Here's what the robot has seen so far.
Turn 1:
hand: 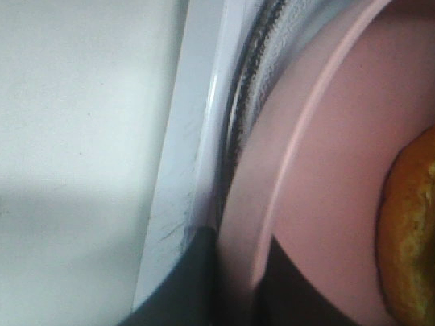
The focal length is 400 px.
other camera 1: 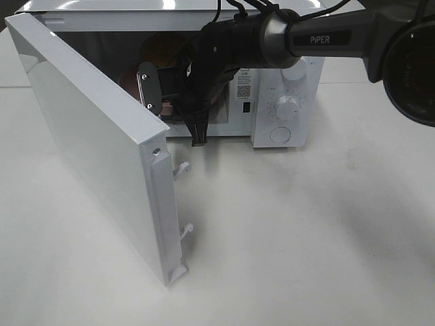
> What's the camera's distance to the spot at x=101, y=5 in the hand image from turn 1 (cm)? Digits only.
16.0
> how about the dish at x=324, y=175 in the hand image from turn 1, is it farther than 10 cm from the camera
Yep.
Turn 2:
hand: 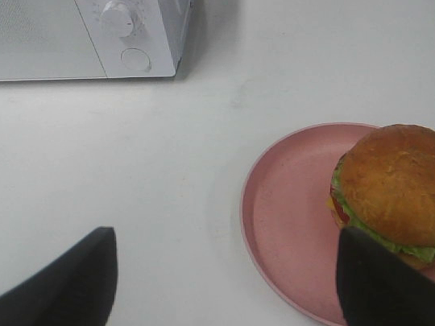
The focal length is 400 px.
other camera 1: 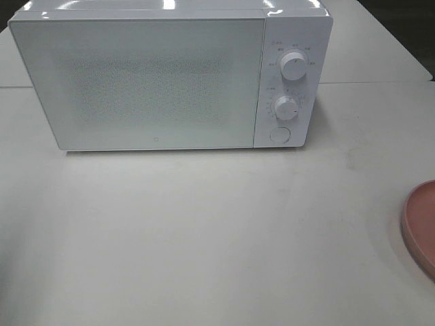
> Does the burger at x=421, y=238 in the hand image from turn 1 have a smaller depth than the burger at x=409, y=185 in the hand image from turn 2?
Yep.
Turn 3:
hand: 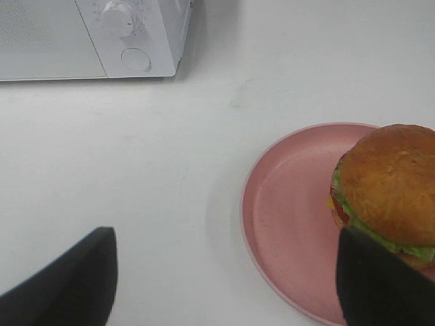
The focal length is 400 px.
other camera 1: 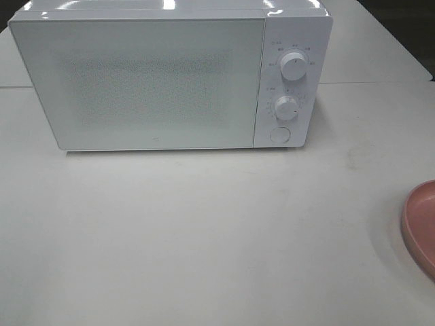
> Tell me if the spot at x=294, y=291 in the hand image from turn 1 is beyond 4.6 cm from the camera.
Yep.
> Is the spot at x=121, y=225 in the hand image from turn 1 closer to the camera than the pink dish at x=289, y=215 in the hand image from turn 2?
Yep.
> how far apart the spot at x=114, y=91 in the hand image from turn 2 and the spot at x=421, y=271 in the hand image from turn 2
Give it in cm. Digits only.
41.5
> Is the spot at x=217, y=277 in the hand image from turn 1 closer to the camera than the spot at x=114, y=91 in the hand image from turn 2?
Yep.
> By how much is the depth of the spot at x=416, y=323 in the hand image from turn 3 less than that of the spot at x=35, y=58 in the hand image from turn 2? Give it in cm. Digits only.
44.2
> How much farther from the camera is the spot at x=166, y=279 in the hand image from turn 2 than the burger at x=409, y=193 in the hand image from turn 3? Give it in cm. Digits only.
7.9
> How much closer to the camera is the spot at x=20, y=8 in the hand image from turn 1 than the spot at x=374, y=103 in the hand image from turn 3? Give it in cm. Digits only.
33.2
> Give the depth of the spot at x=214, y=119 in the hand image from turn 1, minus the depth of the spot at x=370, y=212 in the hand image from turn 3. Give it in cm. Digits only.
-16.8
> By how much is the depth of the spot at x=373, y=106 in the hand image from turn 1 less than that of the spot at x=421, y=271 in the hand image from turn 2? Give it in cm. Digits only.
19.0
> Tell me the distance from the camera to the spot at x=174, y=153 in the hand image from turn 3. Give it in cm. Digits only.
46.2
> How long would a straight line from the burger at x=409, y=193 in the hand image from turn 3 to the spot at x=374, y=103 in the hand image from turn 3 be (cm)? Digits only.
21.5
